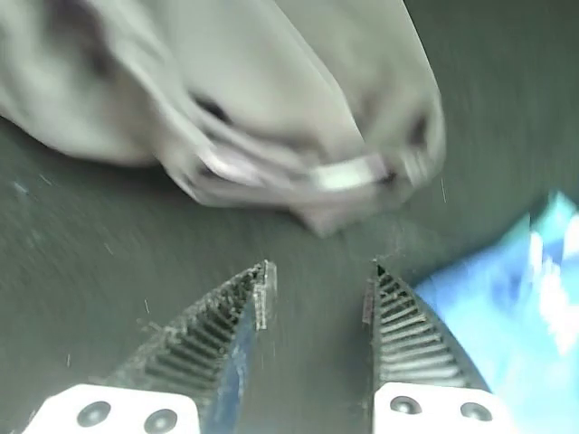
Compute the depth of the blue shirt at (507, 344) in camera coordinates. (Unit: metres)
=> about 0.25 metres
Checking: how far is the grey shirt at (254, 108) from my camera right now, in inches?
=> about 9 inches
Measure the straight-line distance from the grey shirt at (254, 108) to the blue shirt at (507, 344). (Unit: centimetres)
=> about 21 centimetres
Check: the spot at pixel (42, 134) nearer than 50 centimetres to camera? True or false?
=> true
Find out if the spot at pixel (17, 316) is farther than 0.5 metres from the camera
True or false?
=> false
